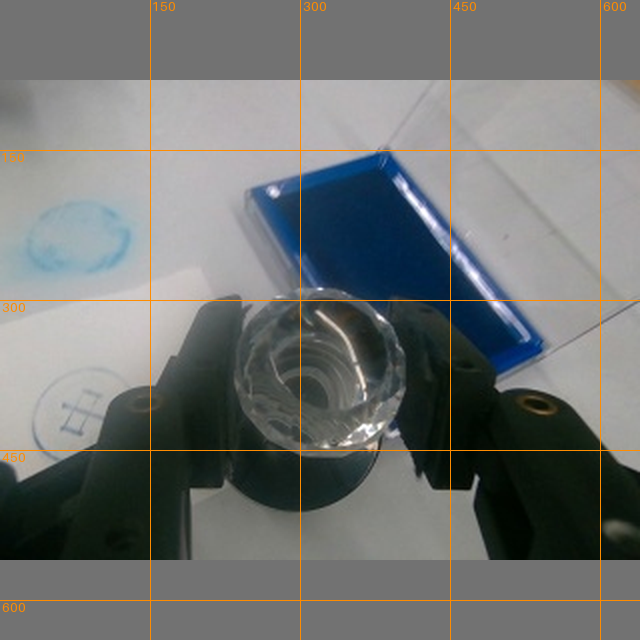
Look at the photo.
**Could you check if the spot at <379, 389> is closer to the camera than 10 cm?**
Yes

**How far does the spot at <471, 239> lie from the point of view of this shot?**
24.7 cm

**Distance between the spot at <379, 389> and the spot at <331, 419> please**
1.1 cm

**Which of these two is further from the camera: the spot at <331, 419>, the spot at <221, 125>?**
The spot at <221, 125>

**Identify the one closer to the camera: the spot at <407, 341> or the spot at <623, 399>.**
The spot at <407, 341>

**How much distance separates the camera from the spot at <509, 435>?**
6.9 cm

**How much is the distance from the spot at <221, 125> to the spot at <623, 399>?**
25.6 cm

